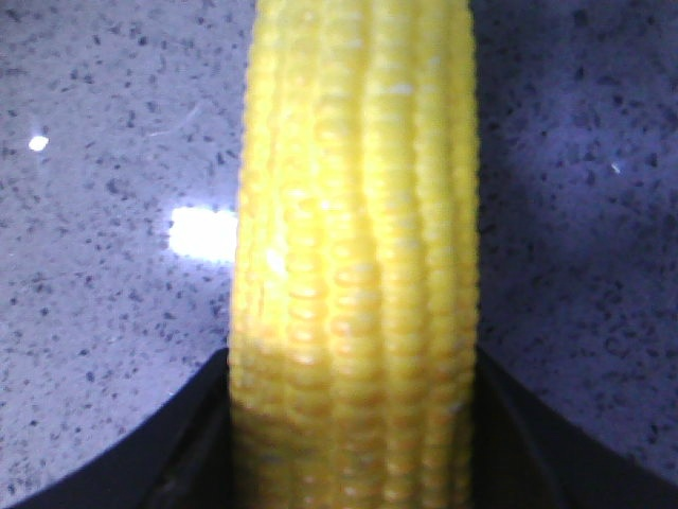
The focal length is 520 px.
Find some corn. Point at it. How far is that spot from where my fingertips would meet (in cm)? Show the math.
Where the fingertips would meet: pixel (349, 385), depth ≈ 11.7 cm
Corn: pixel (354, 315), depth ≈ 8.0 cm
Ahead = object depth - fingertip depth = 8.0 - 11.7 = -3.7 cm
Right of the fingertips ≈ 0.0 cm
Down from the fingertips ≈ -2.1 cm
Total distance = √(ahead² + right² + down²) = √((-3.7)² + 0.0² + (-2.1)²) = 4.3 cm
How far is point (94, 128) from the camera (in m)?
0.142
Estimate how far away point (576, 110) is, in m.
0.118
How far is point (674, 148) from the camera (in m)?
0.116
